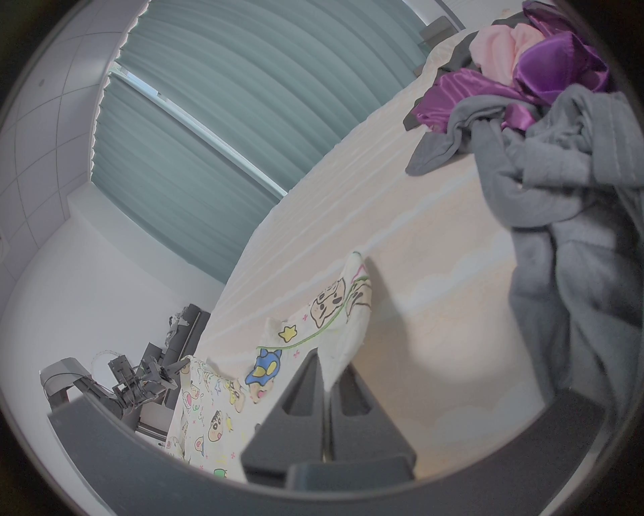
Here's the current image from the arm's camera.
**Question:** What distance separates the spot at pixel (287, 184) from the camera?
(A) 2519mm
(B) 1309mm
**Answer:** B

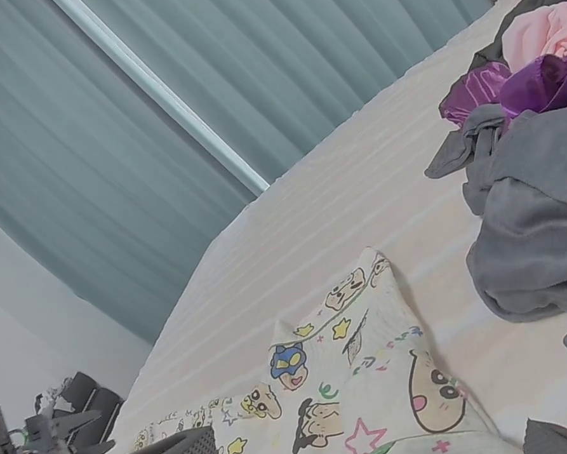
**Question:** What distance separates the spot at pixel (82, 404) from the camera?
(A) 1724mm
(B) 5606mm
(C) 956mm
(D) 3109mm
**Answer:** A

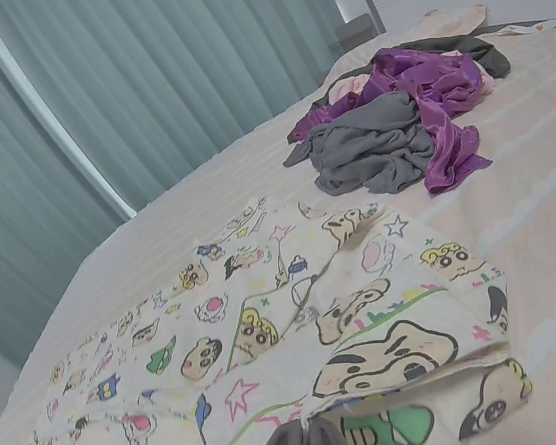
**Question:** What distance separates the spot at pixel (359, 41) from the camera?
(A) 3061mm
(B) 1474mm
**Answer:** B

